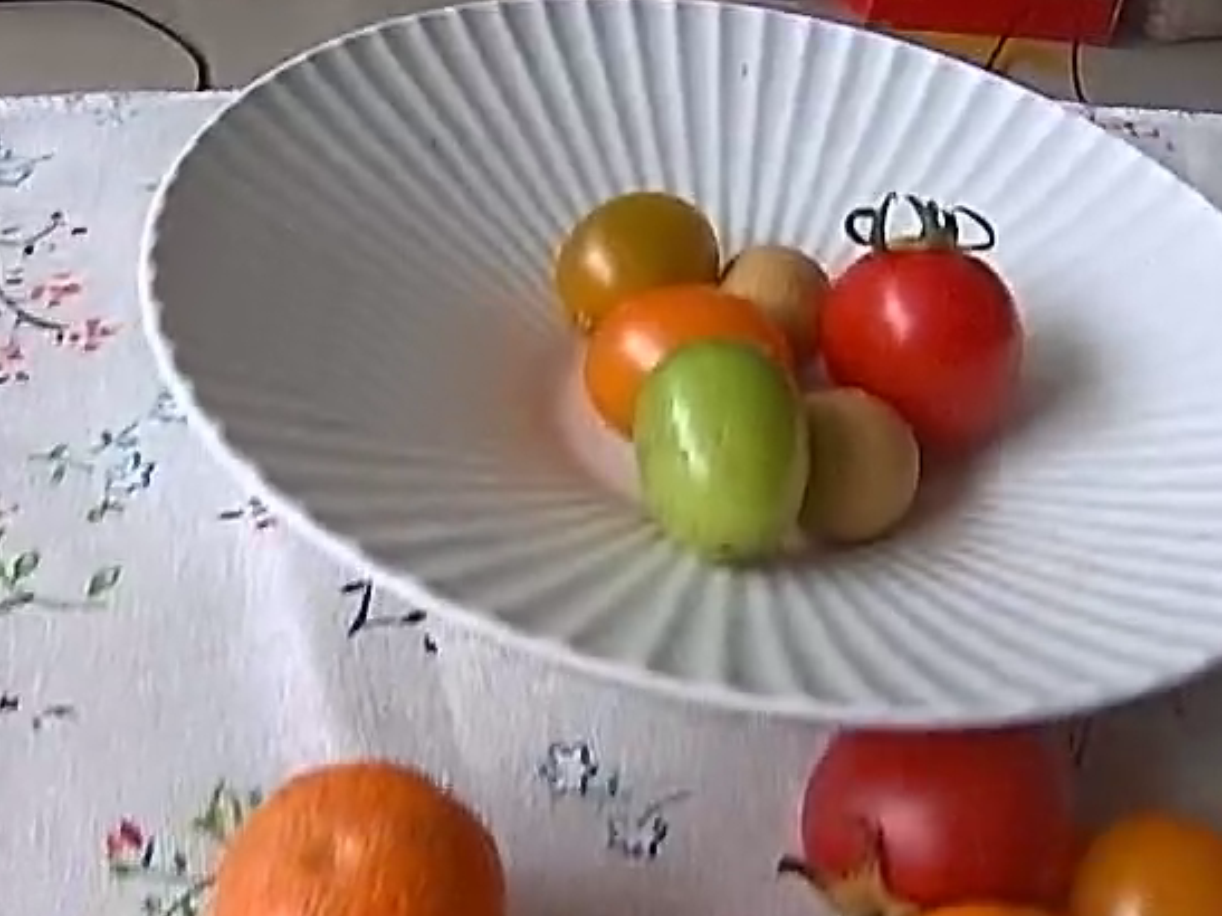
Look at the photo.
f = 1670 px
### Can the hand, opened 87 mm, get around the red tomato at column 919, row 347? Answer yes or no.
Yes

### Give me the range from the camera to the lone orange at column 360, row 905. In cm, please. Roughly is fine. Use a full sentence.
The distance between the lens and the lone orange at column 360, row 905 is 19 cm.

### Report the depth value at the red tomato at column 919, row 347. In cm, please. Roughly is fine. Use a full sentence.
The camera sees the red tomato at column 919, row 347 at a depth of 27 cm.

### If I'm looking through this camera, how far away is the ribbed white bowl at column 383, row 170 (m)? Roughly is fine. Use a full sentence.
From where the picture was taken, the ribbed white bowl at column 383, row 170 is about 0.30 m away.

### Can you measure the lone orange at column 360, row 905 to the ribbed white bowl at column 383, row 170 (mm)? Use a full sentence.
Measured in 3D, the distance from the lone orange at column 360, row 905 to the ribbed white bowl at column 383, row 170 is 160 mm.

